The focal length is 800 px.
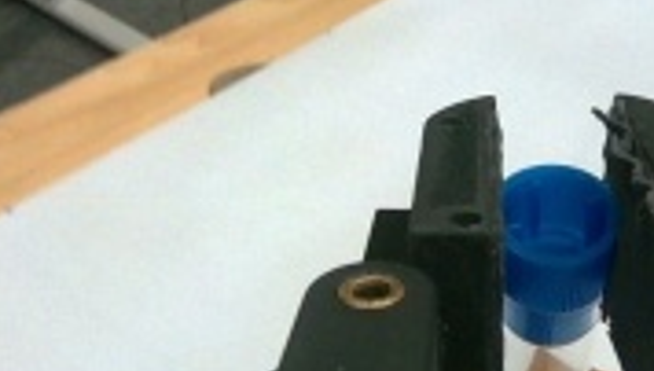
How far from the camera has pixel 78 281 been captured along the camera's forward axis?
1.094 feet

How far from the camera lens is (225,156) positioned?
1.279 feet

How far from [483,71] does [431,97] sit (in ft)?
0.128

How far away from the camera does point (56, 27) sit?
1786 mm

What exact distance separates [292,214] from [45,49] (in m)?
1.502

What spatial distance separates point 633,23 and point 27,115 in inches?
13.88

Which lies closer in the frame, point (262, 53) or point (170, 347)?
point (170, 347)

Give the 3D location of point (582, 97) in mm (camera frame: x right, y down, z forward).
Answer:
(138, -47, 413)

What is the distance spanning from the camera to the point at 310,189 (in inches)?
14.47

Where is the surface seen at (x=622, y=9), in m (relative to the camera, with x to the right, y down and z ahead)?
(0.191, -0.114, 0.487)

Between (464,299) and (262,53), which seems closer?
(464,299)

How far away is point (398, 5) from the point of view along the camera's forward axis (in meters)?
0.500

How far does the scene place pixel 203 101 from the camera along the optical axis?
42.7 centimetres

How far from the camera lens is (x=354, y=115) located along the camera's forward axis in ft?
1.349

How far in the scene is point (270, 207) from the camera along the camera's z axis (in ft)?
1.183

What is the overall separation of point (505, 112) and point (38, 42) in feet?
4.977

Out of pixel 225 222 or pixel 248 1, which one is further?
pixel 248 1

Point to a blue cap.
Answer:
[556, 233]
